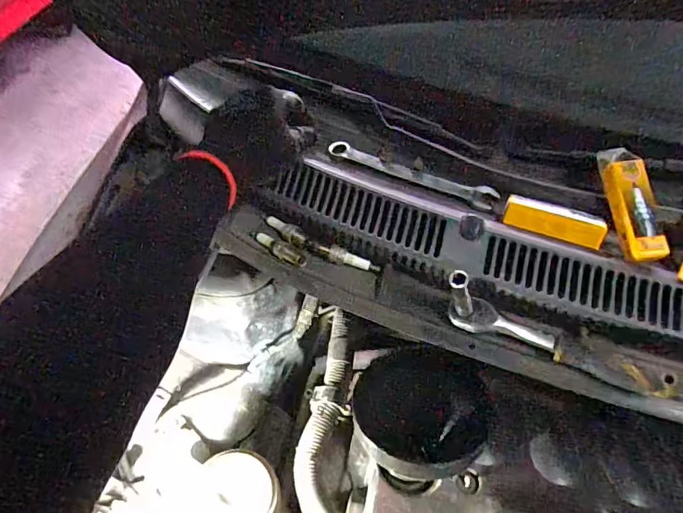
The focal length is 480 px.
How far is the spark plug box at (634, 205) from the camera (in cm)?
41.4
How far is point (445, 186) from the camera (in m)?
0.486
